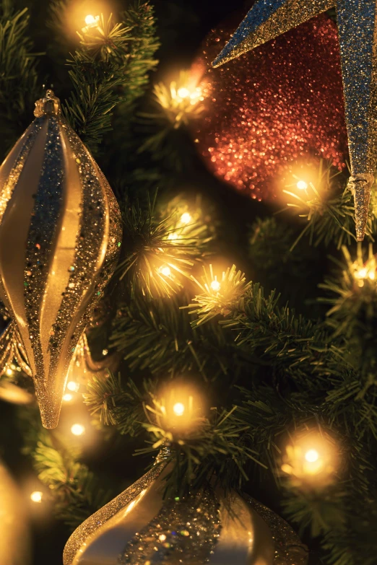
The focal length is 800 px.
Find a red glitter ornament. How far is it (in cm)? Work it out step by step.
Pixel: (273, 108)
Endpoints: (228, 180), (328, 17)
Apparent size = sqrt((328 - 228)**2 + (180 - 17)**2) = 191 px
True size ~ 8.0 cm
Depth = focal length * true size / apparent size = 800 * 8.0 / 191 = 33.5 cm
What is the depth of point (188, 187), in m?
0.402
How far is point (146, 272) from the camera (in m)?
0.336
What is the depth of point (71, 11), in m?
0.356
